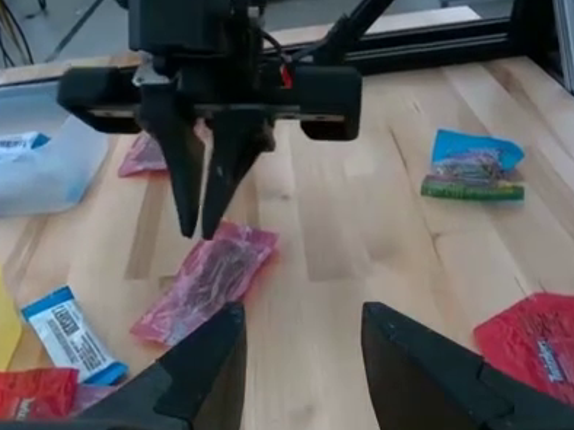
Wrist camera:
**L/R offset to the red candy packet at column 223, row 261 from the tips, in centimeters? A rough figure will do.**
Maybe 4 centimeters left.

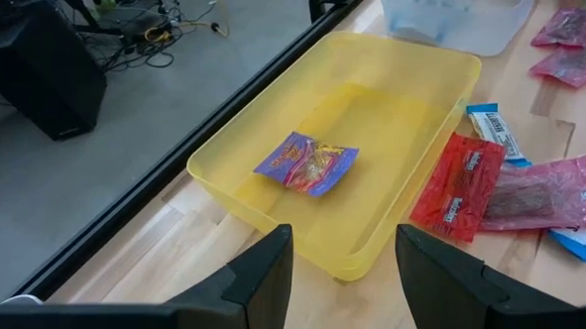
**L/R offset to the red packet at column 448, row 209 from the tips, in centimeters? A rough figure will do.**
Maybe 10 centimeters right.

